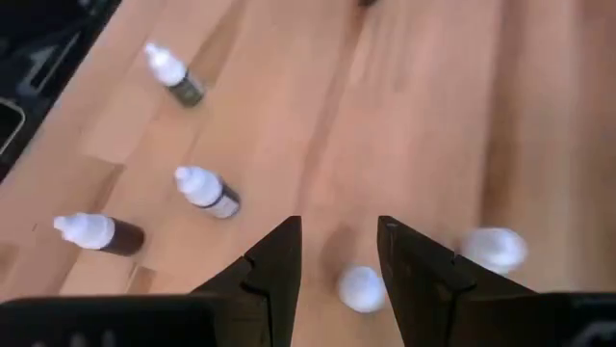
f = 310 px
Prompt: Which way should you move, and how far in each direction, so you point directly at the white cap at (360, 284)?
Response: right by 0.008 m, down by 0.025 m

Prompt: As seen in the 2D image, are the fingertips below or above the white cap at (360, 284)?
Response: above

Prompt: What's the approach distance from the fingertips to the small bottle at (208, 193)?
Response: 0.050 m

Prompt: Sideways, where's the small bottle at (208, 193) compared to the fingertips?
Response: left by 0.064 m

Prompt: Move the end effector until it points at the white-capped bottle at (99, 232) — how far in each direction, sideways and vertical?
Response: left by 0.120 m, down by 0.028 m

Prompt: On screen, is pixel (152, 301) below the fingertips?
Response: yes

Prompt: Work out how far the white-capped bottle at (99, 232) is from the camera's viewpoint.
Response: 0.159 m

